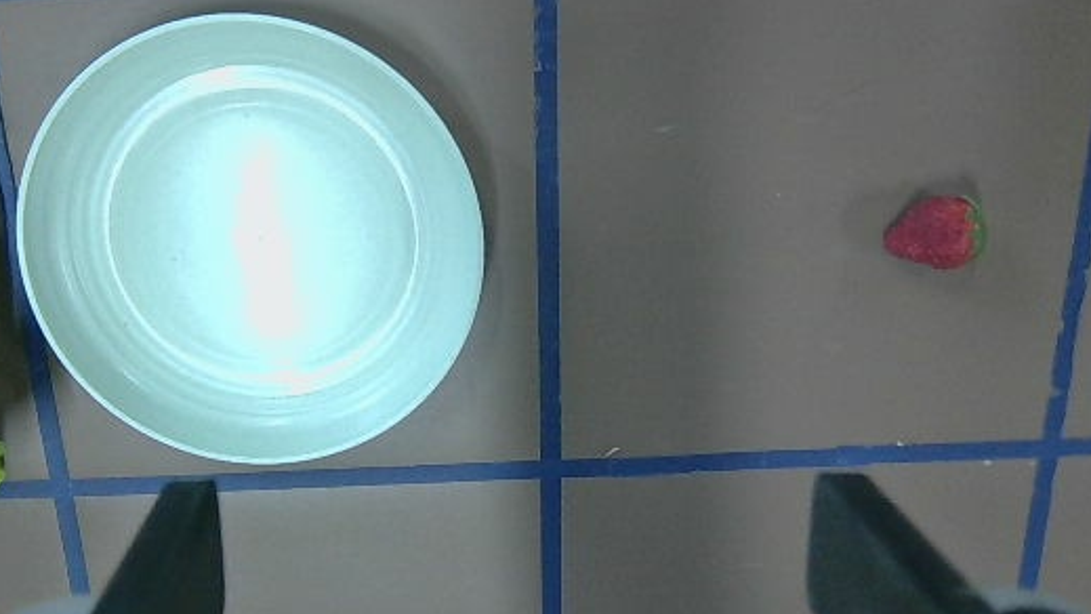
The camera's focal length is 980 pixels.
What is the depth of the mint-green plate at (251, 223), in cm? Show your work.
Physical size ≈ 19.4 cm
Edges: (17, 238), (482, 238)
Apparent size = 482 − 17 = 465 px
Depth = focal length × physical size / apparent size = 980 × 19.4 / 465 = 40.9 cm
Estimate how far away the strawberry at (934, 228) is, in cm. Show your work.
Physical size ≈ 3.0 cm
Edges: (934, 196), (934, 268)
Apparent size = 268 − 196 = 72 px
Depth = focal length × physical size / apparent size = 980 × 3.0 / 72 = 40.8 cm
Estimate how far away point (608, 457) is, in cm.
47.0
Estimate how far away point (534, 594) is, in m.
0.494
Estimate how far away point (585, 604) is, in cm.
49.6
